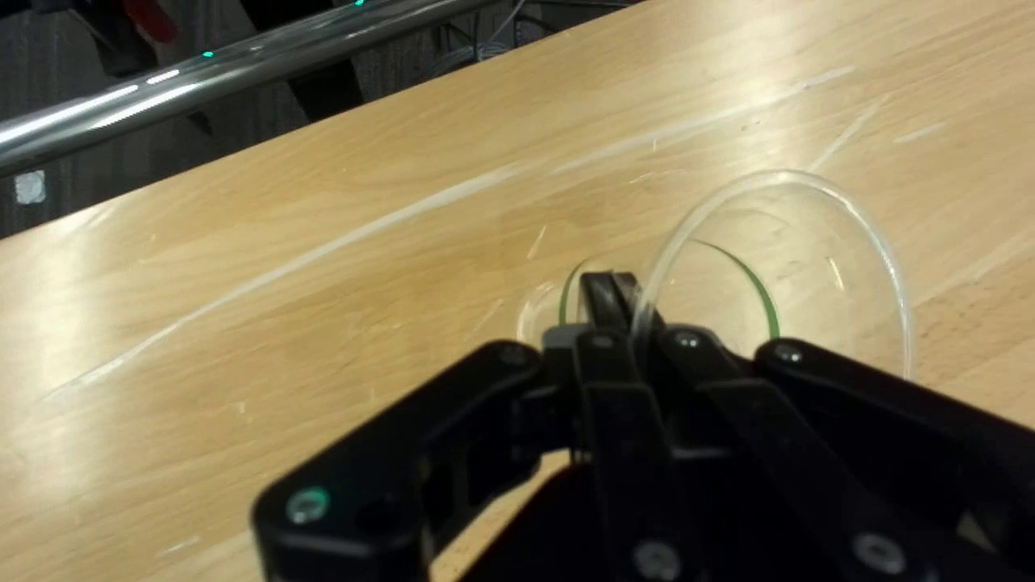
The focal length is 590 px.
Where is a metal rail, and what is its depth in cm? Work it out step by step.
Pixel: (289, 51)
Edge pixels: (230, 44), (245, 88)
Size in pixels = √((245 - 230)² + (88 - 44)²) = 46 px
Real size ≈ 2.4 cm
Depth = focal length × real size / size in pixels = 590 × 2.4 / 46 = 30.8 cm
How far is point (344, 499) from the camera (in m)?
0.083
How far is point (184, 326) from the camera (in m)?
0.284
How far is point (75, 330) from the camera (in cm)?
27.9
